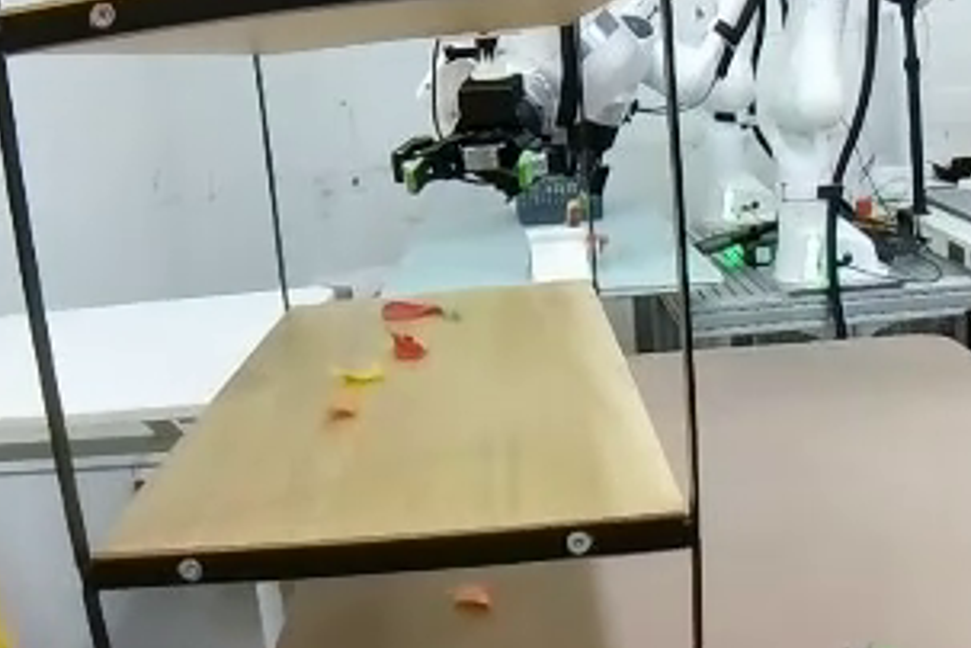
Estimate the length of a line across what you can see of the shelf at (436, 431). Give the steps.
Real span: about 19.6 cm
Edge pixels: (171, 454), (646, 414)
Span in the image = sqrt((646 - 171)^2 + (454 - 414)^2) = 477 px
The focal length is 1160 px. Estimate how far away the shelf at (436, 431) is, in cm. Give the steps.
Depth = focal length * real span / span in the image = 1160 * 19.6 / 477 = 47.7 cm
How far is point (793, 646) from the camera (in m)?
0.577
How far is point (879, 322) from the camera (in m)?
2.042
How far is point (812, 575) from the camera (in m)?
0.650
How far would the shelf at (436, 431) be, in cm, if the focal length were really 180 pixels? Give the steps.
Depth = focal length * real span / span in the image = 180 * 19.6 / 477 = 7.4 cm
